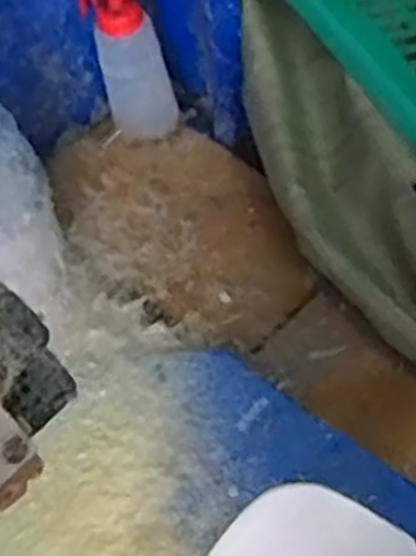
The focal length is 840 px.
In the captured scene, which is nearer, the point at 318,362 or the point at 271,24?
the point at 318,362

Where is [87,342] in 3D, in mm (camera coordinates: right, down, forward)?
(-85, 46, 602)

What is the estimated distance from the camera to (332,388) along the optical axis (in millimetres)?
559

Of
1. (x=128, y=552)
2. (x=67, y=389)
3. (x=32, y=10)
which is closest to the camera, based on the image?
(x=67, y=389)

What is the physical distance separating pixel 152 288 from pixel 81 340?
63 mm

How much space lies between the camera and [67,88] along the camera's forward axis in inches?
26.79

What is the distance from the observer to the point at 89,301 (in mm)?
621

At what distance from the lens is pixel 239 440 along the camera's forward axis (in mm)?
537

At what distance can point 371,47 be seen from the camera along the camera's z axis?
1.843 ft

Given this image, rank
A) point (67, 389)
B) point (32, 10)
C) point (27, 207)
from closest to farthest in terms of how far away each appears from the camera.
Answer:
point (67, 389), point (27, 207), point (32, 10)

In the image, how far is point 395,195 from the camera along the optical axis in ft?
1.758

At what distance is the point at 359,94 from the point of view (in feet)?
1.858

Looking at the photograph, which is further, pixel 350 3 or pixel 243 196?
pixel 243 196

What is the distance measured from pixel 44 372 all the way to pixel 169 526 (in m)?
0.249

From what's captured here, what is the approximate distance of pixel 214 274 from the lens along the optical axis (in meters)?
0.620

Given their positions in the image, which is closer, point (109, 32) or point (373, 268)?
point (373, 268)

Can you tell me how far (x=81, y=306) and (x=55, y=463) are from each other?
0.121m

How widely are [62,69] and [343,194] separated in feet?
0.794

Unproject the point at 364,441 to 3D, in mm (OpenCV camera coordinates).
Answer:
(102, 107, 538)

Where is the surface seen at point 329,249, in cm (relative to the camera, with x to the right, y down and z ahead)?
(7.9, -1.8, 54.5)

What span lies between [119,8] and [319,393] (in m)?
0.306

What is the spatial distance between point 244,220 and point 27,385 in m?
0.371

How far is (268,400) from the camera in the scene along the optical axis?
0.549 meters
